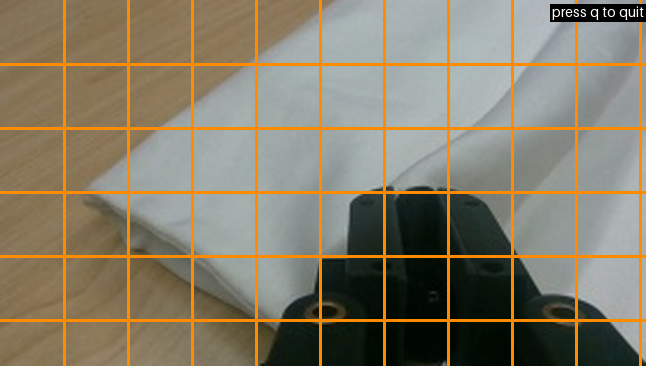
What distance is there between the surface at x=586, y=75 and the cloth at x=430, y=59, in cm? 6.8 cm
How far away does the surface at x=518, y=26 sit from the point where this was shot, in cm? 23.2 cm
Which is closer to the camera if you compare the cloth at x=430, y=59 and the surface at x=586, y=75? the surface at x=586, y=75
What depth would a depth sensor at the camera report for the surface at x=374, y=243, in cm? 8.4 cm
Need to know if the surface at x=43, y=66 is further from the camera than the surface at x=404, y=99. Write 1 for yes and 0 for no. 1
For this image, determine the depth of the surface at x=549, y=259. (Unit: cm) 15.9 cm
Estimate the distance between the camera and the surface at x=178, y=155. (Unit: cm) 19.9 cm
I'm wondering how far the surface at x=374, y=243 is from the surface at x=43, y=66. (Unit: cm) 25.9 cm
